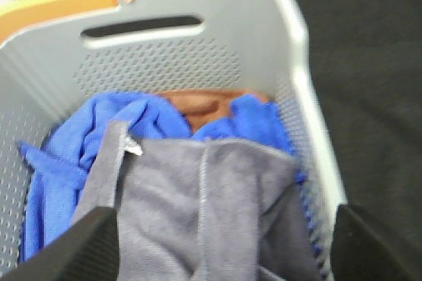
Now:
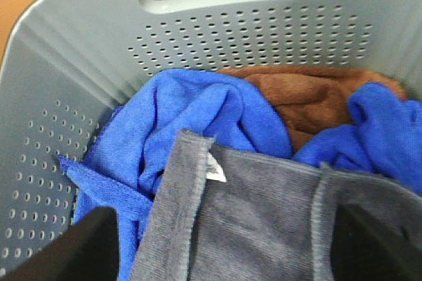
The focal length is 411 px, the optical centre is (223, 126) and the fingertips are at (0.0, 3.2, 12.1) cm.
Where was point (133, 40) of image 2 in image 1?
[76, 69]
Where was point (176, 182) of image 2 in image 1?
[106, 157]
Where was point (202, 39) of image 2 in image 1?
[126, 69]
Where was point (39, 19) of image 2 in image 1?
[12, 48]
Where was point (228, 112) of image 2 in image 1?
[147, 116]
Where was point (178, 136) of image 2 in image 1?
[107, 126]
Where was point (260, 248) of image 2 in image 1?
[165, 198]
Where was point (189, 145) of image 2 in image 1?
[114, 128]
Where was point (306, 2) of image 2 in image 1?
[191, 38]
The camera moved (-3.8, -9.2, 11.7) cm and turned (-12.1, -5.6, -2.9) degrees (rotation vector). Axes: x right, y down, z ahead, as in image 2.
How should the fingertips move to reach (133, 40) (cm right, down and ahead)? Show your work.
Same point in image 1: (76, 69)
Lens distortion: small
Corrected for the turn = (76, 69) rotated by (12.1, 5.6, 2.9) degrees = (119, -27)
Parallax in y = -27 - 40 = -67 px
Pixels from centre = -27 - 126 = -153 px
Depth = (focal length * move down - pixels from centre * move ahead) / parallax = (411 * (-9.2) - (-153) * 11.7) / (-67) = (-3781.2 - (-1790.1)) / (-67) = -1991.1 / (-67) = 29.7 cm
Right of the camera = (x - centre x) * depth / focal length = (133 - 223) * 29.7 / 411 = -6.5 cm
Down from the camera = (y - centre y) * depth / focal length = (40 - 126) * 29.7 / 411 = -6.2 cm
Offset = (right, down, depth) - fingertips = (-6.5, -6.2, 29.7) - (0.0, 3.2, 12.1) = (-6.5, -9.4, 17.6) cm
Between the fingers? no
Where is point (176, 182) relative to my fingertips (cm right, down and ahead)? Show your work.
Same point in image 1: (106, 157)
Lens distortion: small
Corrected for the turn = (106, 157) rotated by (12.1, 5.6, 2.9) degrees = (149, 65)
Parallax in y = 65 - 182 = -117 px
Pixels from centre = 65 - 126 = -61 px
Depth = (focal length * move down - pixels from centre * move ahead) / parallax = (411 * (-9.2) - (-61) * 11.7) / (-117) = (-3781.2 - (-713.7)) / (-117) = -3067.5 / (-117) = 26.2 cm
Right of the camera = (x - centre x) * depth / focal length = (176 - 223) * 26.2 / 411 = -3.0 cm
Down from the camera = (y - centre y) * depth / focal length = (182 - 126) * 26.2 / 411 = 3.6 cm
Offset = (right, down, depth) - fingertips = (-3.0, 3.6, 26.2) - (0.0, 3.2, 12.1) = (-3.0, 0.4, 14.1) cm
Between the fingers? no
